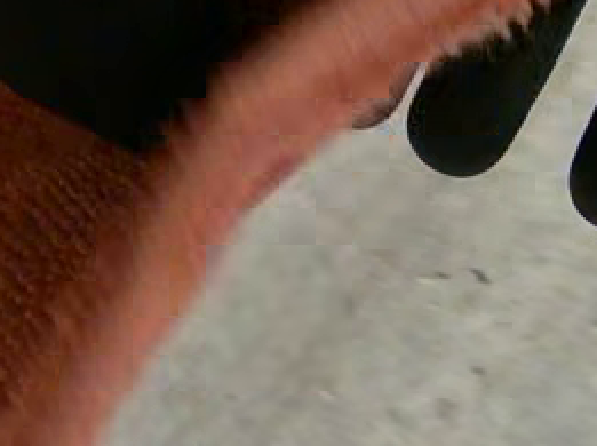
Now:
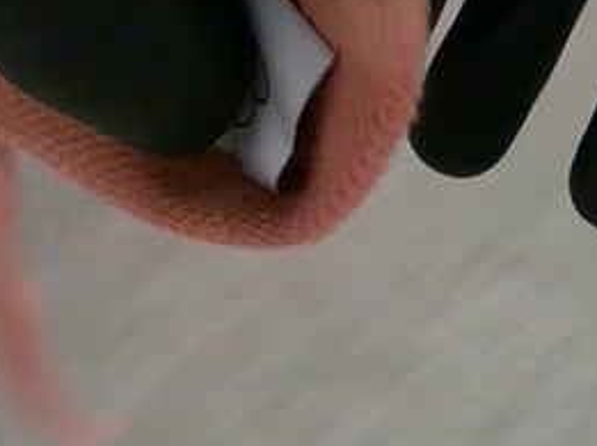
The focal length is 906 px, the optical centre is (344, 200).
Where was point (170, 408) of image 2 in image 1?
out of view
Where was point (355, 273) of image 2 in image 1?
out of view
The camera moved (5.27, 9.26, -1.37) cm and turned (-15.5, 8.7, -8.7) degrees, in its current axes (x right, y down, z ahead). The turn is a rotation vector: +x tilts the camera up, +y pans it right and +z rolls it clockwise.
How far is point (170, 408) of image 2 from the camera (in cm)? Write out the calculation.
Same point in image 1: out of view, so can't triangulate
Depth by eye ≈ 50.6 cm
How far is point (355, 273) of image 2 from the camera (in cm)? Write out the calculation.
Same point in image 1: out of view, so can't triangulate
Depth by eye ≈ 50.7 cm
